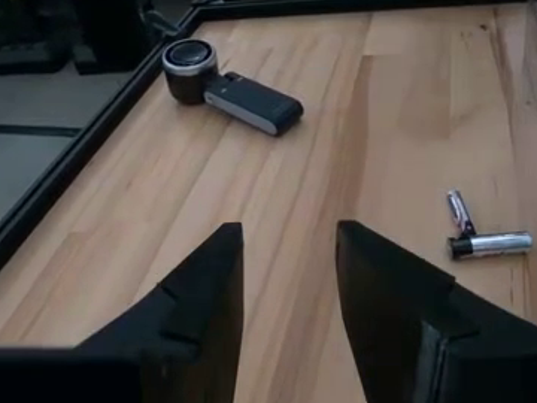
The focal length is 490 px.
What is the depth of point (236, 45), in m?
0.635
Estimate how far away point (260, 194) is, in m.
0.405
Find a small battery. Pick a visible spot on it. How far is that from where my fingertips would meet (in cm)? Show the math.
Where the fingertips would meet: at (282, 245), depth ~ 11.0 cm
Small battery: at (507, 244), depth ~ 30.6 cm
Ahead = object depth - fingertip depth = 30.6 - 11.0 = 19.6 cm
Right of the fingertips ~ 16.2 cm
Down from the fingertips ~ 3.4 cm
Straight-line distance = sqrt(ahead**2 + right**2 + down**2) = sqrt(19.6**2 + 16.2**2 + 3.4**2) = 25.7 cm
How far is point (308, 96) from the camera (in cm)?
50.7
